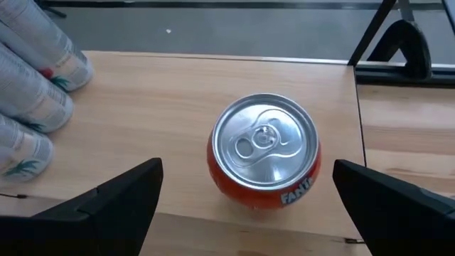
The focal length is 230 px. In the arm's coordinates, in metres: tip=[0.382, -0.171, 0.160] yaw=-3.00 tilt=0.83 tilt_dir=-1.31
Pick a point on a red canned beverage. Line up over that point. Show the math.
Red canned beverage: pixel (264, 146)
Spot straight below the gripper: (257, 185)
Gap right in the picture ~ 0.007 m
Gap up in the picture ~ 0.026 m
Picture right, in the arm's axes = (cos(yaw), sin(yaw)) = (cos(-3.00), sin(-3.00)) = (-0.990, -0.141)
Picture up, in the arm's axes = (-sin(yaw), cos(yaw)) = (0.141, -0.990)
Move = gap right * picture right + gap up * picture up = 0.007 * (-0.990, -0.141) + 0.026 * (0.141, -0.990) = (-0.003, -0.027) m
Goal = tip + move = (0.382, -0.171) + (-0.003, -0.027) = (0.379, -0.198) m
Length of the move = sqrt((-0.003)**2 + (-0.027)**2) = 0.027 m
Lined up to begin with (within 0.02 m)? 0.027 >= 0.02, so no
